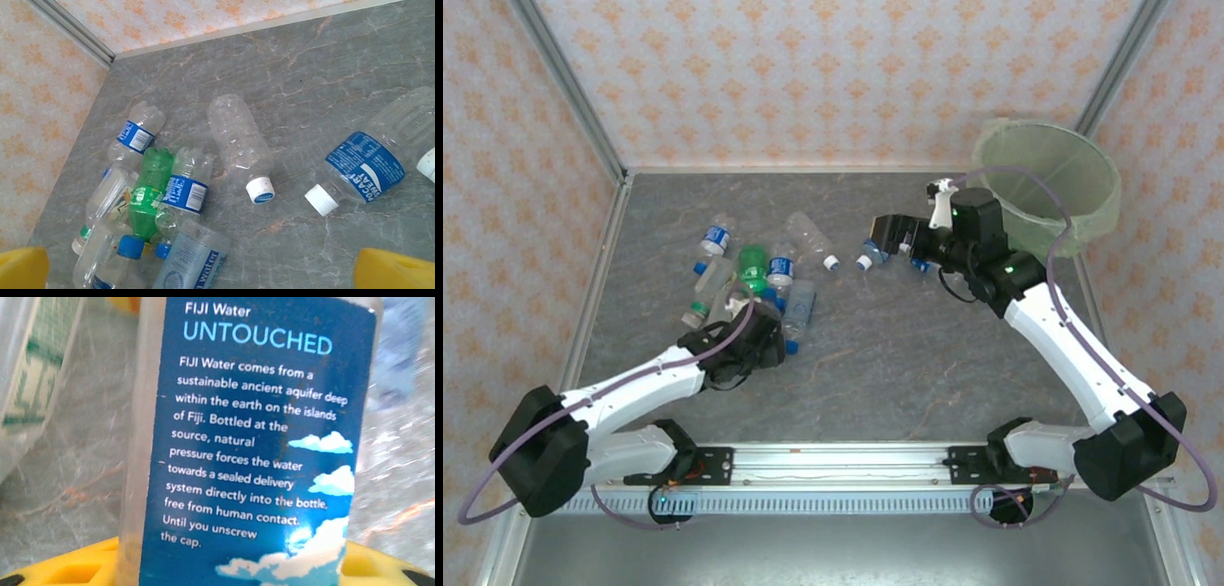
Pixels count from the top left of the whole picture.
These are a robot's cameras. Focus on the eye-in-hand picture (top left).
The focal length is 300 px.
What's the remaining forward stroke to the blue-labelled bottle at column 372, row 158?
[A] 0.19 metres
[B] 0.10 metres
[A] 0.19 metres
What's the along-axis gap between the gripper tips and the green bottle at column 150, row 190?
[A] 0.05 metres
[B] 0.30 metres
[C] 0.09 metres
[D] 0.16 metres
[B] 0.30 metres
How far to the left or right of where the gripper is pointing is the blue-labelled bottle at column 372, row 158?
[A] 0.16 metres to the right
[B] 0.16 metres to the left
[A] 0.16 metres to the right
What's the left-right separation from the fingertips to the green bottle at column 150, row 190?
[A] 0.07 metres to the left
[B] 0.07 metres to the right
[A] 0.07 metres to the left
